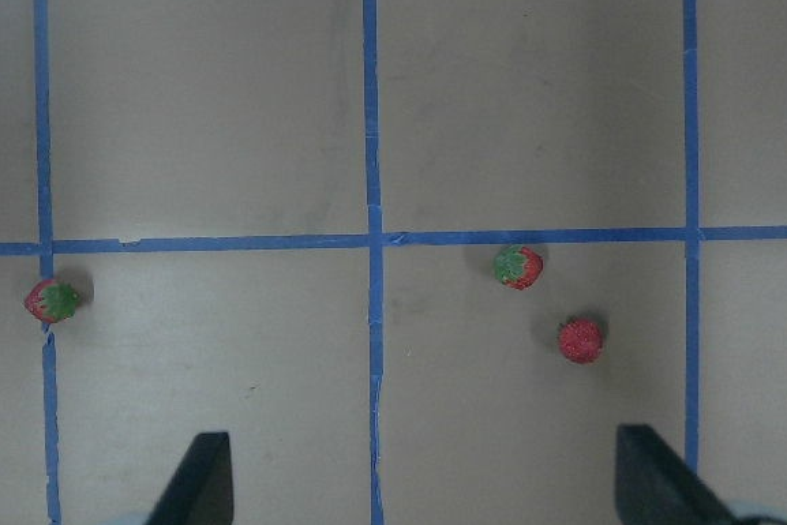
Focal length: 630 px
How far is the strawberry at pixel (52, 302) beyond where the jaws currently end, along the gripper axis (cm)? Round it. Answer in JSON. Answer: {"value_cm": 27}
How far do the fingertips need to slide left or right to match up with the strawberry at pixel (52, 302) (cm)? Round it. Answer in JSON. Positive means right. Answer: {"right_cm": -24}
